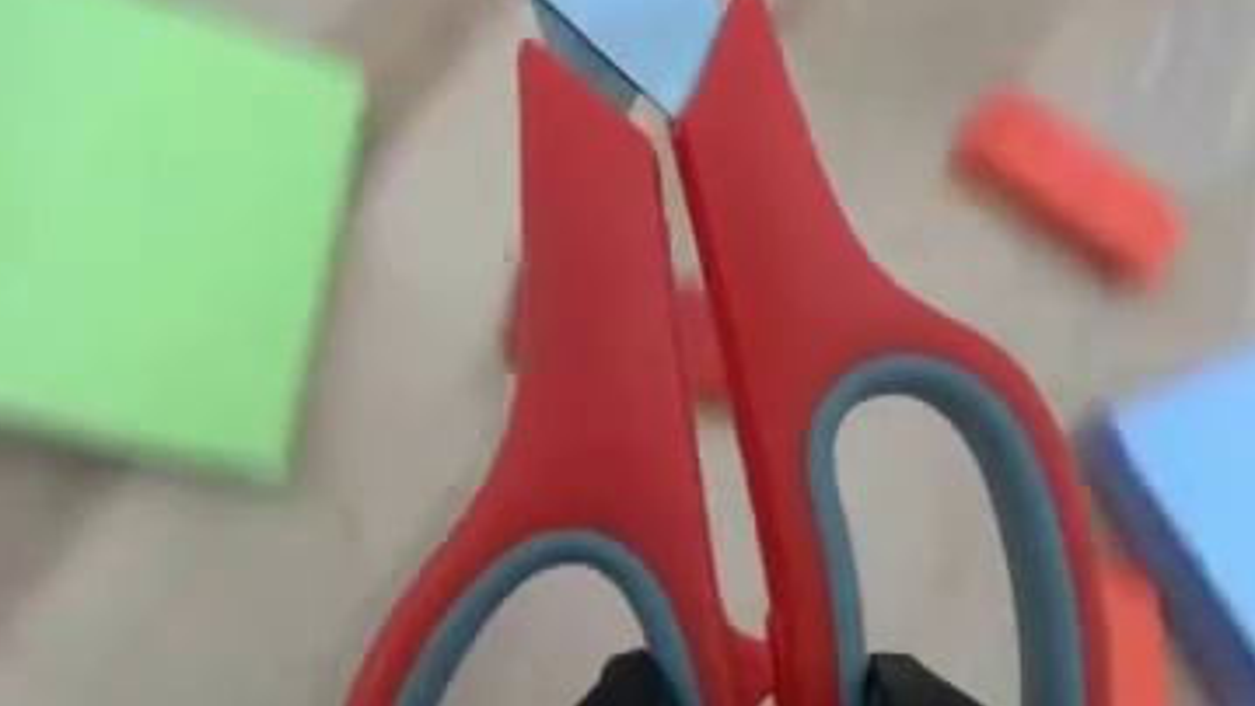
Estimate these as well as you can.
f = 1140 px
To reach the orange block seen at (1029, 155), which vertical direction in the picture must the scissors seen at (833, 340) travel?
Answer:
Up
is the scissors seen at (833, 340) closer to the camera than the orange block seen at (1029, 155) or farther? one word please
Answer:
Closer
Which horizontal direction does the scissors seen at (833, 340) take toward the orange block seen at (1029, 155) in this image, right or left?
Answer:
Right
